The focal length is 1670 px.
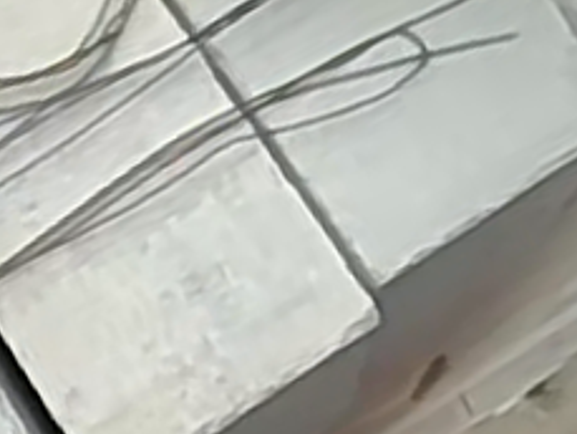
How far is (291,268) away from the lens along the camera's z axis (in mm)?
379

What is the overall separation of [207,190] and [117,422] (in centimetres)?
5.7

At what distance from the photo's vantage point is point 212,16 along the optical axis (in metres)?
0.388

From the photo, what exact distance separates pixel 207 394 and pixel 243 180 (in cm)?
5.0

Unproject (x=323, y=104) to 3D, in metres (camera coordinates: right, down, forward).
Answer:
(0.008, -0.026, 0.391)

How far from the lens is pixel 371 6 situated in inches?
15.41

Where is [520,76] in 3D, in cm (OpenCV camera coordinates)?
(5.4, -3.3, 39.3)

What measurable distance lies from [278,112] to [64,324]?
0.070 meters

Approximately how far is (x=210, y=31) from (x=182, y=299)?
0.063m

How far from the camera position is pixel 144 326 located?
0.375m

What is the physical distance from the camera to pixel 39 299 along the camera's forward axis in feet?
1.234

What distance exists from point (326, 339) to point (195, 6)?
0.274 feet

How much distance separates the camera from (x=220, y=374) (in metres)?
0.373

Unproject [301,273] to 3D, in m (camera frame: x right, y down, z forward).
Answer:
(0.003, 0.013, 0.379)

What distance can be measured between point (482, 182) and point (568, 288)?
492 millimetres

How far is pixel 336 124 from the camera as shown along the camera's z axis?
0.390 metres

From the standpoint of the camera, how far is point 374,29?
15.42 inches

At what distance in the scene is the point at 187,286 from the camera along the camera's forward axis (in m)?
0.377
